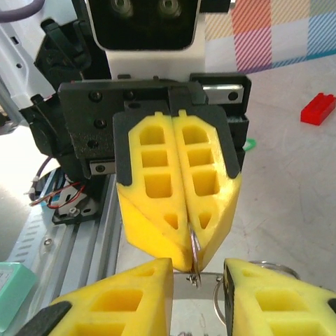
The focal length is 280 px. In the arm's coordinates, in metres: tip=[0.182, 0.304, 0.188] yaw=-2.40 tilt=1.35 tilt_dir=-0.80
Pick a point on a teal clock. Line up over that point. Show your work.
Teal clock: pixel (0, 294)
Where the gripper would land: (198, 272)
Offset right in the picture ~ -0.224 m
Offset up in the picture ~ 0.083 m, ignoring height (the point only appears below the landing spot because of the viewpoint)
Picture right, in the arm's axes = (cos(yaw), sin(yaw)) = (cos(-2.40), sin(-2.40)) = (-0.737, -0.675)
Picture up, in the arm's axes = (-sin(yaw), cos(yaw)) = (0.675, -0.737)
Move = offset right * picture right + offset up * picture up = -0.224 * (-0.737, -0.675) + 0.083 * (0.675, -0.737) = (0.221, 0.090) m
New position = tip + move = (0.182, 0.304) + (0.221, 0.090) = (0.403, 0.394) m
Distance to move = sqrt(0.221**2 + 0.090**2) = 0.239 m
Lined up to begin with (within 0.02 m)? 0.239 >= 0.02, so no
